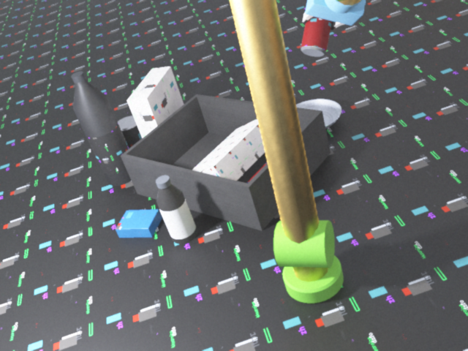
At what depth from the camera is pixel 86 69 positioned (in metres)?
2.331

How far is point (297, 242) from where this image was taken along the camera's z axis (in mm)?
1005

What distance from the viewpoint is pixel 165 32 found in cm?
243.9

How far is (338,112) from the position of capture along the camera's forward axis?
1.527 m

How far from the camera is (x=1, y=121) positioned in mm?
2118

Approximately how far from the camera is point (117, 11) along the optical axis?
2.872 meters

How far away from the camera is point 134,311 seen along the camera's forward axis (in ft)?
3.796

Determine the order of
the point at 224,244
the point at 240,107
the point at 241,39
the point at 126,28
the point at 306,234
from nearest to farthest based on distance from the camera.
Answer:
the point at 241,39
the point at 306,234
the point at 224,244
the point at 240,107
the point at 126,28

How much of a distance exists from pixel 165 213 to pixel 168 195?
4.5 cm

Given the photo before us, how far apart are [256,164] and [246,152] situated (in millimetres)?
127

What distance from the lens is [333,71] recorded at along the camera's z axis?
1767 millimetres

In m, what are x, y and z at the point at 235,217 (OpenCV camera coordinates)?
(0.002, 0.093, 1.288)

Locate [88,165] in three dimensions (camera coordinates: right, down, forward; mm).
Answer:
(-421, -29, 1687)

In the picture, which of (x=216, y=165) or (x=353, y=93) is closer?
(x=216, y=165)

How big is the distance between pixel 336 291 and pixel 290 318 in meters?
0.095

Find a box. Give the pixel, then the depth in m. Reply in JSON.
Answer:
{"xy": [139, 224], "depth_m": 1.343}

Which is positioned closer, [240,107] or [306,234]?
[306,234]

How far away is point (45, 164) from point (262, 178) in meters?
0.830
